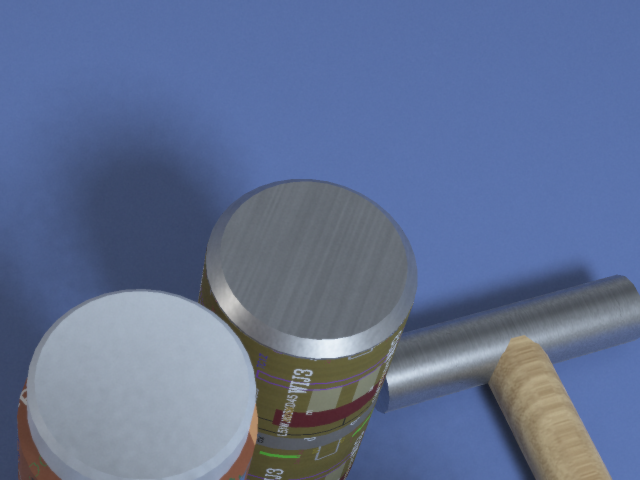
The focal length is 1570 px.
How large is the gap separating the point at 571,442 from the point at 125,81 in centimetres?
24.3

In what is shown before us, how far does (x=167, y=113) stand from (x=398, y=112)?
100 mm

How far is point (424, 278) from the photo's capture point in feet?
2.071

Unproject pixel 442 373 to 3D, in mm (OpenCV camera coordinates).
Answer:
(45, 49, 581)

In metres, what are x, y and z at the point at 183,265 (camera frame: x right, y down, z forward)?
(-0.054, 0.010, 0.618)

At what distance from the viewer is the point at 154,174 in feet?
2.100

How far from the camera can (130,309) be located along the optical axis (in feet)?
1.394

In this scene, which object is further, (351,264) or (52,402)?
(351,264)

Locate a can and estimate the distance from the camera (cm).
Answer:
(311, 316), 46.9 cm

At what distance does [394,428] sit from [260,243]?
138mm

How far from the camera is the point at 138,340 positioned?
1.377 feet

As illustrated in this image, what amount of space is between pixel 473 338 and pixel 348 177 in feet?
0.336

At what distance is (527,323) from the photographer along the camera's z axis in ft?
1.951

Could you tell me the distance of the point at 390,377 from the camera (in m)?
0.574

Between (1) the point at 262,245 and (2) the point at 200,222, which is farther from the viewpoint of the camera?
(2) the point at 200,222

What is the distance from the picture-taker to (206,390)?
414mm

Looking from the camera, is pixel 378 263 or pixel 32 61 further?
pixel 32 61

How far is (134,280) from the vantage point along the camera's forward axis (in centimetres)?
61.0
